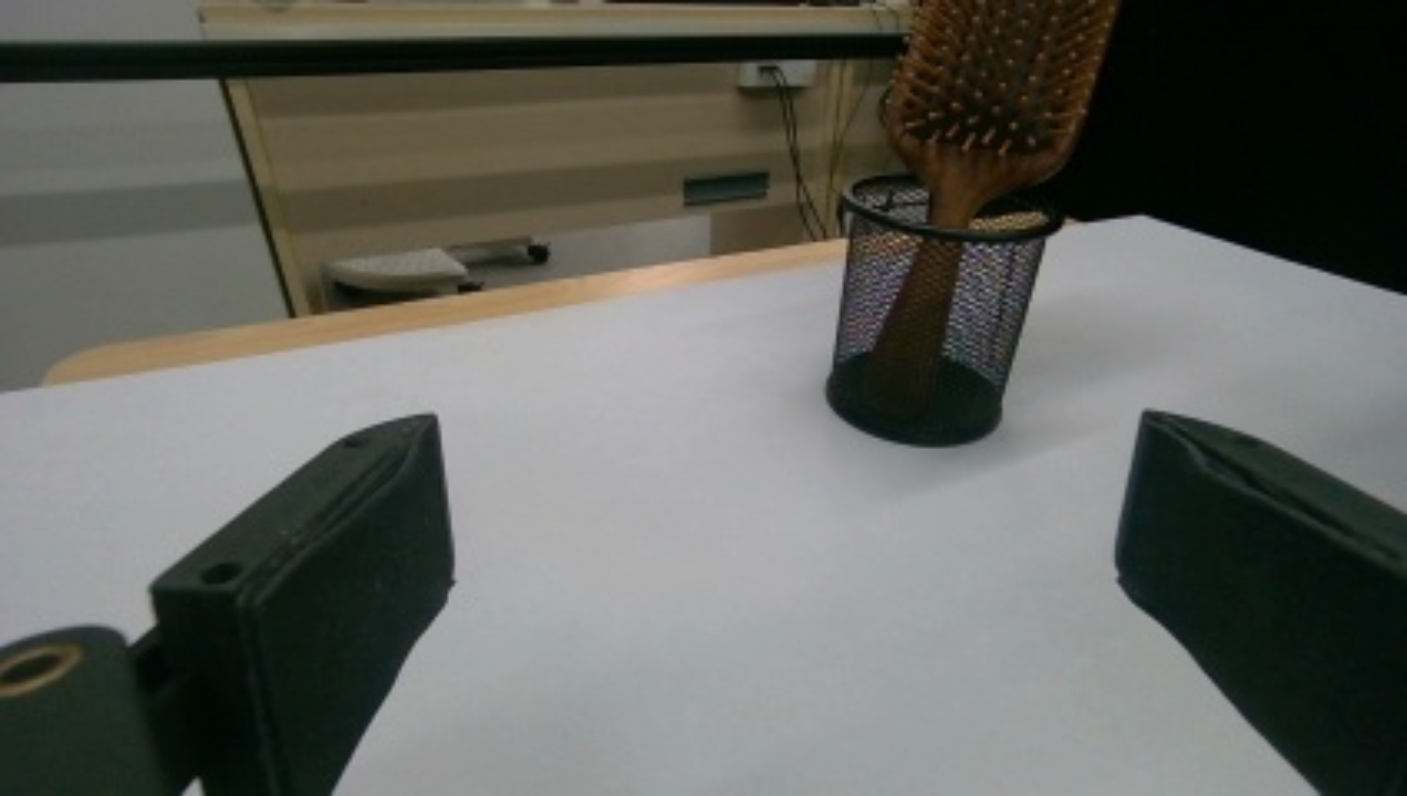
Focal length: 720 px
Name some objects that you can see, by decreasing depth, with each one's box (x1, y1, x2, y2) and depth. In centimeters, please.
1. white power outlet: [737, 60, 816, 90], 152.4 cm
2. brown wooden hairbrush: [866, 0, 1118, 418], 30.0 cm
3. black mesh pen holder: [826, 176, 1062, 448], 29.2 cm

